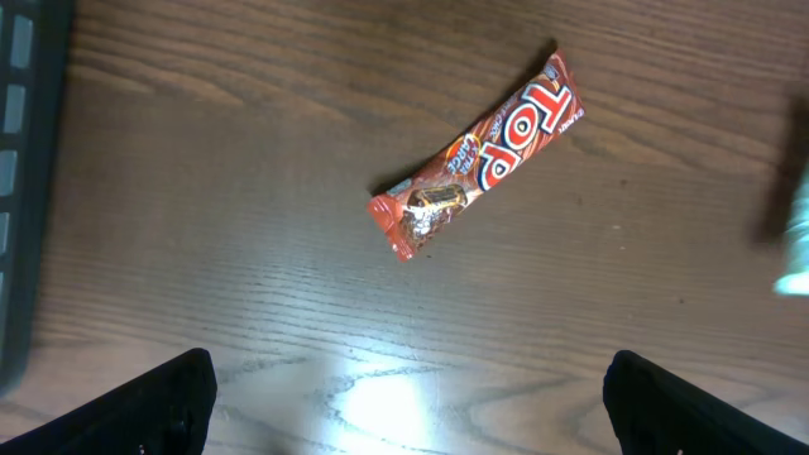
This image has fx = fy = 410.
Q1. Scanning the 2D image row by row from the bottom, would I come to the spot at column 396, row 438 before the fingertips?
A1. Yes.

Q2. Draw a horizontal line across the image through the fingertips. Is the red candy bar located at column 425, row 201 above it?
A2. Yes.

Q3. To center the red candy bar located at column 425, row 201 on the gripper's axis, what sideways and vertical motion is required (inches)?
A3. Right by 0.5in / down by 1.4in.

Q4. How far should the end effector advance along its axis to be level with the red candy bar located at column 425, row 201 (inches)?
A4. 7.5in.

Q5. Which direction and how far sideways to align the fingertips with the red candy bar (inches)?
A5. Right by 0.5in.

